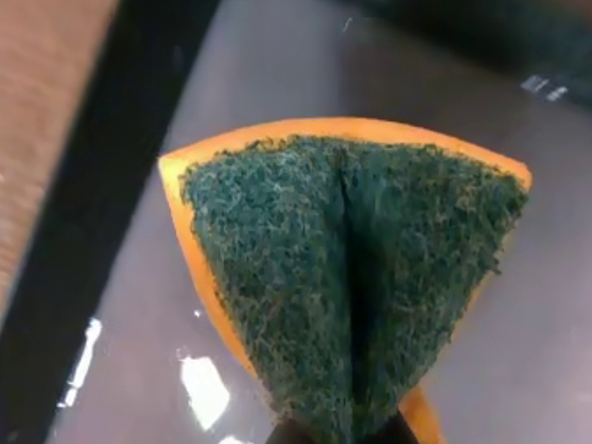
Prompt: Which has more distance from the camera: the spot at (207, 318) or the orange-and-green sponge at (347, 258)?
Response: The spot at (207, 318).

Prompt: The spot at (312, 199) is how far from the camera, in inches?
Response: About 3.3 inches.

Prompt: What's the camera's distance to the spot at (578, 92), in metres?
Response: About 0.156 metres.

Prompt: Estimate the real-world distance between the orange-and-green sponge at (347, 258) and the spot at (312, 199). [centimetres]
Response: About 1.0 centimetres.

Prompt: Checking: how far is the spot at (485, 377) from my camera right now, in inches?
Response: About 6.7 inches.

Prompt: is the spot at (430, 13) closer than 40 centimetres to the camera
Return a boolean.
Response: True

